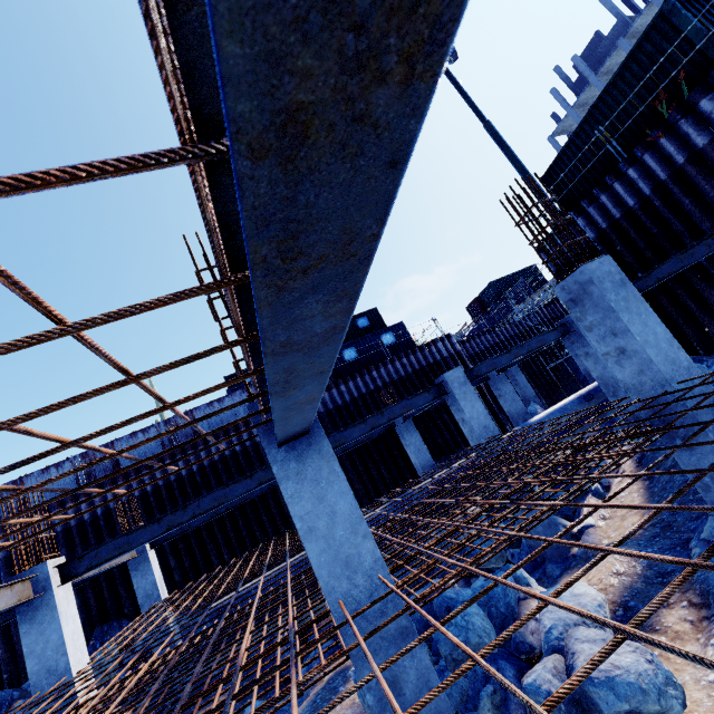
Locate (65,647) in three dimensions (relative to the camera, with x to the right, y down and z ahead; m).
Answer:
(-5.23, 5.21, 6.39)

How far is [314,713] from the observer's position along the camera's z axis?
6.12 metres

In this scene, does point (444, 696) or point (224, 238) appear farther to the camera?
point (444, 696)

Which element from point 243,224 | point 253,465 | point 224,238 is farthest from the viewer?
point 253,465

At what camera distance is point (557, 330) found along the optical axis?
11383 millimetres

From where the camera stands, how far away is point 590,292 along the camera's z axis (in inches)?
205

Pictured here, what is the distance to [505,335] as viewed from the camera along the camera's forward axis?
2733cm

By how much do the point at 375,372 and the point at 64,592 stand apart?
49.7 ft

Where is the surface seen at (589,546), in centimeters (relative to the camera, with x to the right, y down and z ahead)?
(131, 107, 201)

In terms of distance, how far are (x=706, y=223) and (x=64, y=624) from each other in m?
17.2

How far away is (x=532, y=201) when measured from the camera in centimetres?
559

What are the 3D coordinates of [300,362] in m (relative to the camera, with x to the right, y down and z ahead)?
(-0.23, 0.02, 1.45)

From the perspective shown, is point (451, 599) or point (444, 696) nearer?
point (444, 696)

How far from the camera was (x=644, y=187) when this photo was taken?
34.2 feet

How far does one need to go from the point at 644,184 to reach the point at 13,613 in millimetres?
22119

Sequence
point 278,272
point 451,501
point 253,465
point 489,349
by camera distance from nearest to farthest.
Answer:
point 278,272 → point 451,501 → point 253,465 → point 489,349

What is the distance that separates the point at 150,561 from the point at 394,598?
11.3 metres

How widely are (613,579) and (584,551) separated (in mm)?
2022

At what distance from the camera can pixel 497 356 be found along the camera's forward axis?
10617 millimetres

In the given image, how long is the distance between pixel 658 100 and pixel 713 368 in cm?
784

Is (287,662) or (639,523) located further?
(287,662)

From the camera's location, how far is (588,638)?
4438 millimetres

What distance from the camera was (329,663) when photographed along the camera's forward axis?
2299 millimetres
